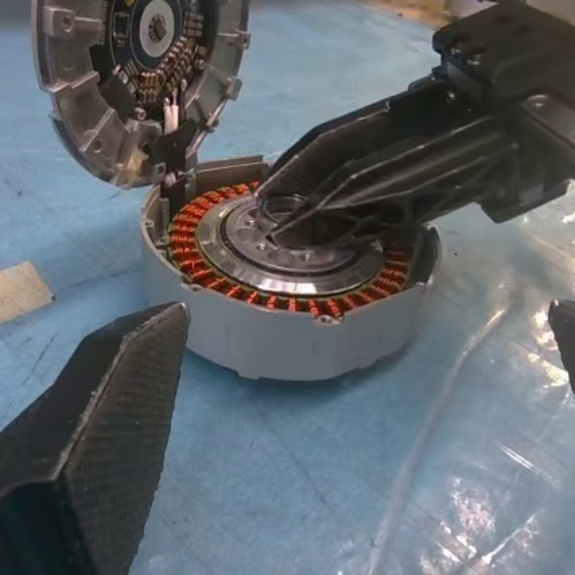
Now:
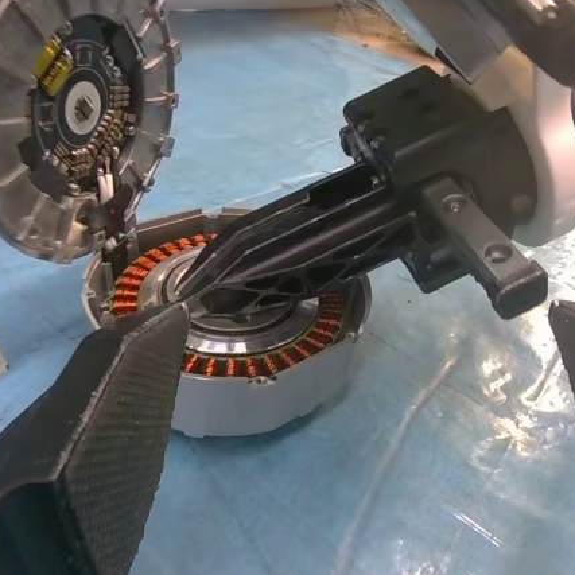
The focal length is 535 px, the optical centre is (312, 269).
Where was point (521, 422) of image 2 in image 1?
out of view
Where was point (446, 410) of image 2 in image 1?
[499, 357]
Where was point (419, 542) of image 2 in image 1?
[477, 480]
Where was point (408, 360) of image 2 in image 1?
[458, 308]
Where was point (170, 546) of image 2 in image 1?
[222, 472]
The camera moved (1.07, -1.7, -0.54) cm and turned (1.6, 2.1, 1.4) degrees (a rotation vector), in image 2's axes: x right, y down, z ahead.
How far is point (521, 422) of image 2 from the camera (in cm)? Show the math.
Match in image 1: out of view, so can't triangulate
Depth by eye ≈ 19.4 cm
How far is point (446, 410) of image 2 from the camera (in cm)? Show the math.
Match in image 1: (499, 357)
Lens distortion: small
With the camera's turn undone = (499, 357) rotated by (-1.6, -2.1, -1.4) degrees = (480, 367)
Parallax in y = 367 - 410 = -43 px
Pixels from centre = 367 - 269 = 98 px
Depth = (focal length * move down - pixels from centre * move ahead) / parallax = (535 * (-1.7) - 98 * (-0.54)) / (-43) = (-909.5 - (-52.92)) / (-43) = -856.58 / (-43) = 19.9 cm
